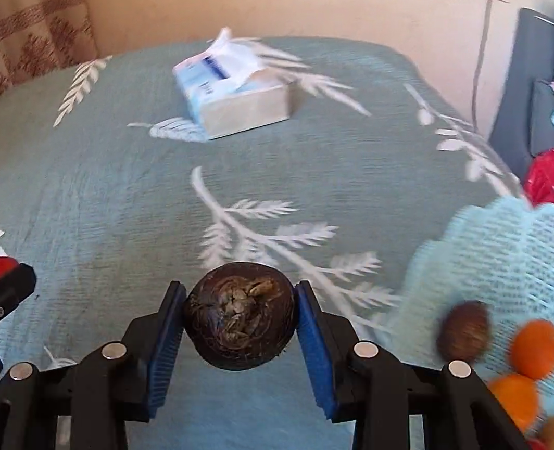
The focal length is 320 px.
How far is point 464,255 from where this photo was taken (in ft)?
0.565

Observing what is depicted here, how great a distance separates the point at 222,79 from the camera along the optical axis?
0.291m

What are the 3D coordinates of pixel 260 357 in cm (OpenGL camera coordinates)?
(-0.5, -4.6, -10.4)

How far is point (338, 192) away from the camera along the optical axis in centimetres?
25.8

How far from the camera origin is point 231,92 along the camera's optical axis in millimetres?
281

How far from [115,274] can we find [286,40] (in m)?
0.432

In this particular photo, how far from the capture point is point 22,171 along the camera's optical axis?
0.281 metres

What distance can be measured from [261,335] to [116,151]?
274 millimetres

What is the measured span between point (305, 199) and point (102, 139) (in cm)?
23.8

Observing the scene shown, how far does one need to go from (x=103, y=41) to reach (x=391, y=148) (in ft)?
3.569

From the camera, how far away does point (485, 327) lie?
14.8 cm

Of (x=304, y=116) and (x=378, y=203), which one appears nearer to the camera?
(x=378, y=203)

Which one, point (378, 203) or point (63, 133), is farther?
point (63, 133)

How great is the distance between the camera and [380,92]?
1.216ft

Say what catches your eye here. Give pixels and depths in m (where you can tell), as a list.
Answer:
- bedspread (115, 181): 0.266 m
- pale blue basket (553, 249)
- tissue box (232, 99): 0.284 m
- dark brown fruit (238, 323): 0.102 m

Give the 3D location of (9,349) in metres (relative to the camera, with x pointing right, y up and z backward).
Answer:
(-0.187, -0.094, -0.157)

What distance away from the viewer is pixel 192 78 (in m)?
0.311

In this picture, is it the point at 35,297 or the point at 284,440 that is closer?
the point at 284,440
